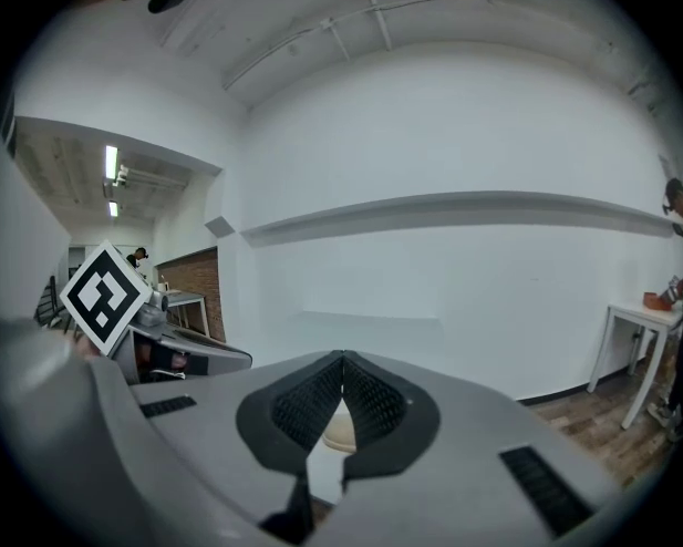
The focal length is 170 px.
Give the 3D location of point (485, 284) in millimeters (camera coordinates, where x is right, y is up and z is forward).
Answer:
(884, -67, 839)

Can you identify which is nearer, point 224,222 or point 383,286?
point 383,286

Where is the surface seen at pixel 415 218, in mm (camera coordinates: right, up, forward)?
(478, 353, 993)

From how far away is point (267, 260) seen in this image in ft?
5.05

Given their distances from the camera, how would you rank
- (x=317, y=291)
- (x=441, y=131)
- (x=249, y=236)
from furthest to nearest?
(x=249, y=236)
(x=317, y=291)
(x=441, y=131)

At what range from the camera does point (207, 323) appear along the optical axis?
7.553 ft

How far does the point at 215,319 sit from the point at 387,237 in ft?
8.86

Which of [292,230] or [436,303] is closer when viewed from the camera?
[436,303]

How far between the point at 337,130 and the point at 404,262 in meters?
1.09

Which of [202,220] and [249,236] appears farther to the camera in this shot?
[202,220]

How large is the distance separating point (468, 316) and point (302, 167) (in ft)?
5.15

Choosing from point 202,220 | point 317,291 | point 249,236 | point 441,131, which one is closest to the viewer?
point 441,131

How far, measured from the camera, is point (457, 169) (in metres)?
0.73

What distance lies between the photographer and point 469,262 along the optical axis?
2.868 ft

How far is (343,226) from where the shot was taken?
47.15 inches

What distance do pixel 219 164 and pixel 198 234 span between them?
132.9cm

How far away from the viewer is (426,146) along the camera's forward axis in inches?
31.07

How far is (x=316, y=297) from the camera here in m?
1.33

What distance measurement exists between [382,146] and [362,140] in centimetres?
15.9

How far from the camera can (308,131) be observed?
111.4 cm

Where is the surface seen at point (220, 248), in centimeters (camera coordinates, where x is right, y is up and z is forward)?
(-134.1, 27.4, 160.8)

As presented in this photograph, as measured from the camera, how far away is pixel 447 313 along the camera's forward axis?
943mm

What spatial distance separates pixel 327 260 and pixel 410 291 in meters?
0.64
